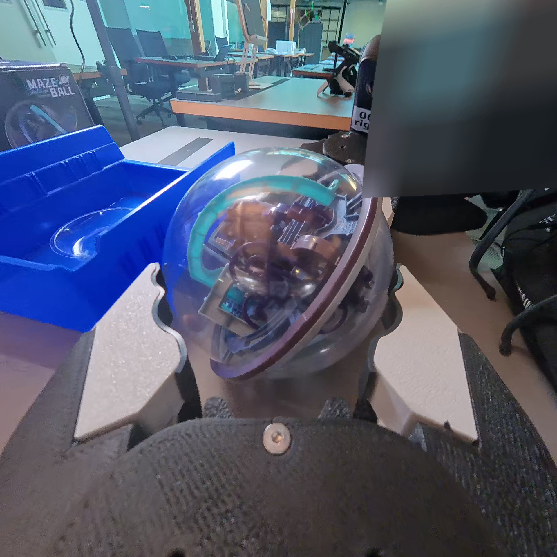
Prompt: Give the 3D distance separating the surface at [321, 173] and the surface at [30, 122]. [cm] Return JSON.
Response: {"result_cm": 44.0}

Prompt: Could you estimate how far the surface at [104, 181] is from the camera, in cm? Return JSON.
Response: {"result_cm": 36.3}

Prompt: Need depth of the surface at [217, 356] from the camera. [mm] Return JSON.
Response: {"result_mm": 120}

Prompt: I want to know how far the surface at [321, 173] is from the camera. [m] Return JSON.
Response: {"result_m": 0.131}

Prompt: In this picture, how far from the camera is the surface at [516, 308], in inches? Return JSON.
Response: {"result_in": 10.2}

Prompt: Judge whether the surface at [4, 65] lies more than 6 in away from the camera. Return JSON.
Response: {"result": true}

